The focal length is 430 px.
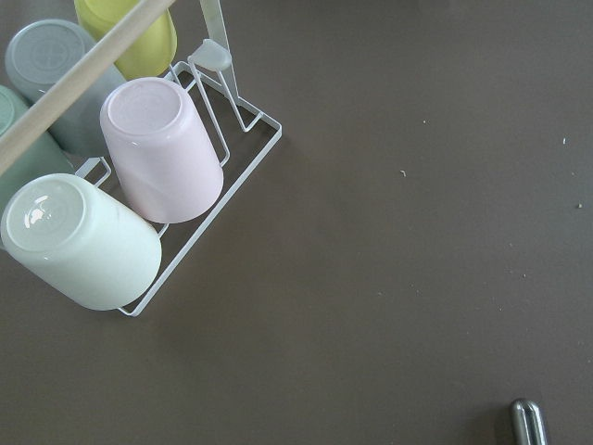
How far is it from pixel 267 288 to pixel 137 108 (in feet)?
0.650

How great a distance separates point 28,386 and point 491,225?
44.5 centimetres

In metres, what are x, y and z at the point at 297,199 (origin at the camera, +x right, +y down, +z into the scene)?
(0.001, -0.025, 0.422)

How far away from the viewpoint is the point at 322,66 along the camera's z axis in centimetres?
46.7

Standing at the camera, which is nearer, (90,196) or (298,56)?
(90,196)

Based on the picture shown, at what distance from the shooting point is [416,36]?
481 mm

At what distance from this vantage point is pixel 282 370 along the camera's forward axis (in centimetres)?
37.7

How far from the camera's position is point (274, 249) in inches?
16.04

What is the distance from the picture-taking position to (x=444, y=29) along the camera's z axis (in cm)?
48.5

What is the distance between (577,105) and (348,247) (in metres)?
0.298

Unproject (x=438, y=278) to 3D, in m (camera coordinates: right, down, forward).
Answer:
(0.133, 0.050, 0.404)

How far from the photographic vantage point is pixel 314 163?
43.4 centimetres

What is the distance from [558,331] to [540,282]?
0.151ft

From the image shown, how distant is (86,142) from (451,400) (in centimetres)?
36.4

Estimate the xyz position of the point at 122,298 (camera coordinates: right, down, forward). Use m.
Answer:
(-0.120, 0.050, 0.296)

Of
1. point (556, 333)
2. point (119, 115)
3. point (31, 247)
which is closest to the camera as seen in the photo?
point (31, 247)

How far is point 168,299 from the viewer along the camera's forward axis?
391 millimetres

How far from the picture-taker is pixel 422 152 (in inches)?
17.36

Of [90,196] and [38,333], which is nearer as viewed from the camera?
[90,196]

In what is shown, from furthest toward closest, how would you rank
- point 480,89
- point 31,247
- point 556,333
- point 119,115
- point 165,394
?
point 480,89, point 556,333, point 165,394, point 119,115, point 31,247

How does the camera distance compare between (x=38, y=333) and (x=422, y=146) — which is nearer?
(x=38, y=333)

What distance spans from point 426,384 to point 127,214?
28.4 cm

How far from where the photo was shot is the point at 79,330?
0.381 meters
